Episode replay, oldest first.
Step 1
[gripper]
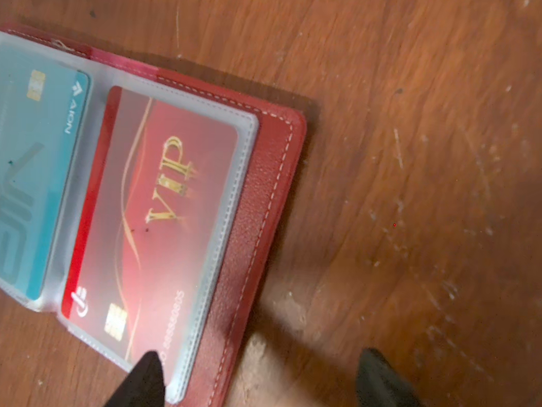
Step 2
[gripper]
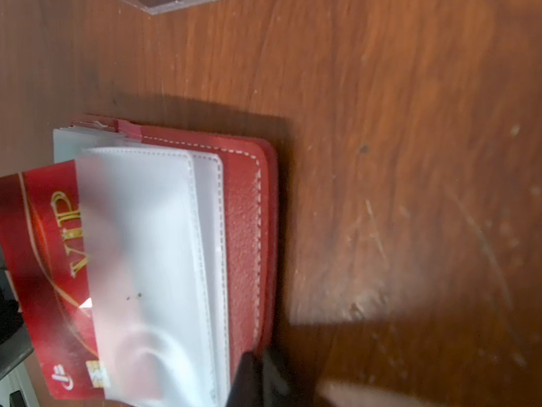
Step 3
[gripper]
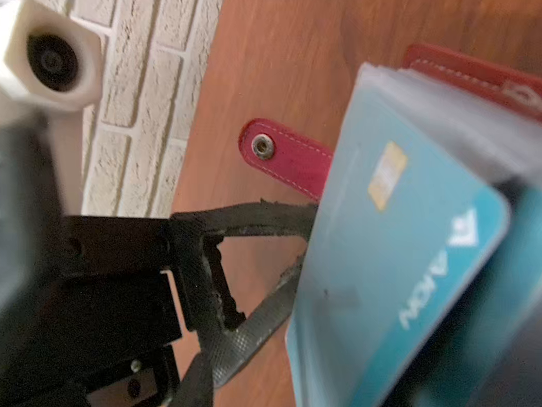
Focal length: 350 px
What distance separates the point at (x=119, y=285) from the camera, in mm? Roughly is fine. roughly 126 mm
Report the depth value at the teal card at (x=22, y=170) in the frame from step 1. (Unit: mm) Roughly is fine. roughly 135 mm
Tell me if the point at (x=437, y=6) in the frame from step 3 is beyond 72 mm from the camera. yes
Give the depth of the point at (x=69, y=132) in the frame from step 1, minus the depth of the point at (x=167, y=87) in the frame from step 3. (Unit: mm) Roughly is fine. -331 mm
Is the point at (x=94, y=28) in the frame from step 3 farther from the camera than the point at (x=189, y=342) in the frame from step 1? yes
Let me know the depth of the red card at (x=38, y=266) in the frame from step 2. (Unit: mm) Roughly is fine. roughly 125 mm
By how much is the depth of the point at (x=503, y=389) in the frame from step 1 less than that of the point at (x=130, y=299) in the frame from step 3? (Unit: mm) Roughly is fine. 34 mm
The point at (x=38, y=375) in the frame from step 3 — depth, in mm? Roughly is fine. roughly 97 mm
